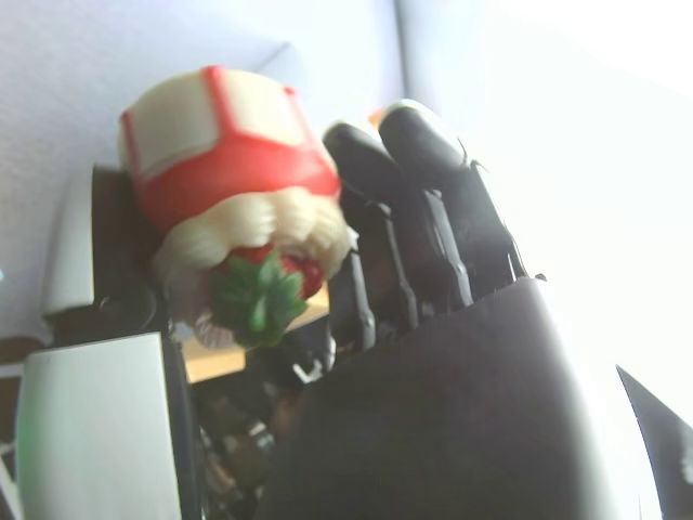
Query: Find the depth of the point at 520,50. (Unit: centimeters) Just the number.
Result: 30.4
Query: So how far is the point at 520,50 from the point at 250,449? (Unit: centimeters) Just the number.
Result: 248.3
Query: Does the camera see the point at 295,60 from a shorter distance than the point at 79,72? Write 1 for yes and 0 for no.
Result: 0
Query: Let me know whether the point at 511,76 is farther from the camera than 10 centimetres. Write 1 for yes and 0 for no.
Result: 1
